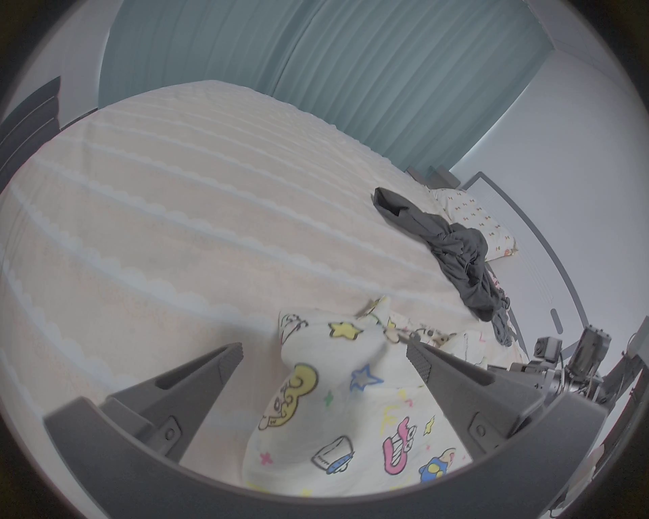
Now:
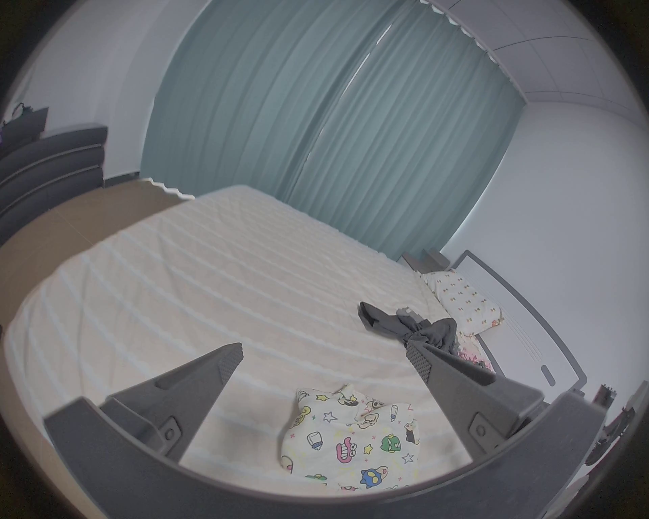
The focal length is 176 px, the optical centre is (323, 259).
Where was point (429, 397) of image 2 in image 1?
[466, 322]
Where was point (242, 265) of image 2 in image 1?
[196, 130]
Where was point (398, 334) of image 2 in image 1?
[428, 232]
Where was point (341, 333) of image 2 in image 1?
[355, 220]
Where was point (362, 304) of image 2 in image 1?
[378, 191]
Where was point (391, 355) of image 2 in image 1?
[422, 261]
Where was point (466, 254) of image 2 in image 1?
[480, 176]
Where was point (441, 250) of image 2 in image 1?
[451, 169]
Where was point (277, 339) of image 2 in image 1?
[242, 215]
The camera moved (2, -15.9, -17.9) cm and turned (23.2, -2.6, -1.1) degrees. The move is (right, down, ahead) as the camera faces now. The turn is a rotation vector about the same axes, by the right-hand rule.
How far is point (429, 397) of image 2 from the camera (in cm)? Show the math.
Same point in image 1: (466, 322)
Lens distortion: too large to triangulate
Depth by eye ≈ 40.8 cm
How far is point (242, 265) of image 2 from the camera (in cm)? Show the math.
Same point in image 1: (196, 130)
Lens distortion: too large to triangulate
Depth by eye ≈ 52.3 cm
